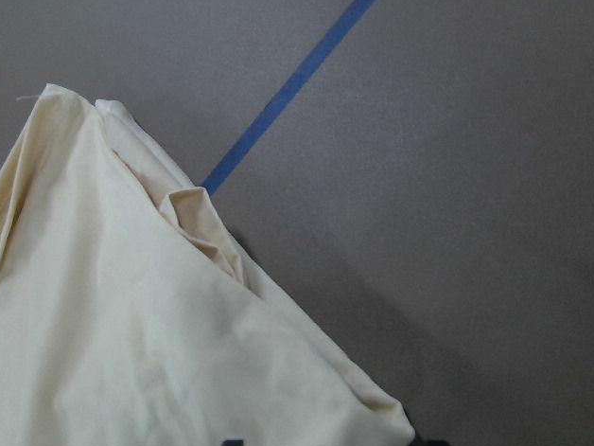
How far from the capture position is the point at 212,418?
19.7 centimetres

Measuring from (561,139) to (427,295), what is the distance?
0.085 meters

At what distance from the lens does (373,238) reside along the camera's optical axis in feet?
0.654

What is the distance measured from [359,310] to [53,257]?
187 millimetres

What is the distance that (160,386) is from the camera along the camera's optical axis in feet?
0.693

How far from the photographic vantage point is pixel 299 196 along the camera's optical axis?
0.219 meters

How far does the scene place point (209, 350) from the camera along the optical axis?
0.663 feet

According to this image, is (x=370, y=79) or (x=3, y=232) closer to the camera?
(x=370, y=79)

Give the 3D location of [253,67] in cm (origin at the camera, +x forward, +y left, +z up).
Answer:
(25.0, 2.5, 8.9)

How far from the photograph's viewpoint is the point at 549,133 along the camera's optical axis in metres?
0.183

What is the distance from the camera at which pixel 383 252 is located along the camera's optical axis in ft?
0.643

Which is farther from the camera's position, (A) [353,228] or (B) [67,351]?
(B) [67,351]

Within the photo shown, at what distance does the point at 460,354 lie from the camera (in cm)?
17.5

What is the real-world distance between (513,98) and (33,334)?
282mm

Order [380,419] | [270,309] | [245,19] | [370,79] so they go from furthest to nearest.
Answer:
[245,19], [370,79], [270,309], [380,419]

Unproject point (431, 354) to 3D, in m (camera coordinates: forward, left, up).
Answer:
(0.178, -0.055, -0.054)

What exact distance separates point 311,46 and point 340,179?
0.264 ft

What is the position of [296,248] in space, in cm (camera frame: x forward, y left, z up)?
(21.2, 0.0, -1.2)

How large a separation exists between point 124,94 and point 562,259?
26.3cm

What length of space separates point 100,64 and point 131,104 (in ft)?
0.163

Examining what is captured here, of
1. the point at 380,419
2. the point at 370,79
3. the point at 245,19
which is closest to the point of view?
the point at 380,419

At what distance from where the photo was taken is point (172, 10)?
287mm

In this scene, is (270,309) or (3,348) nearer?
(270,309)
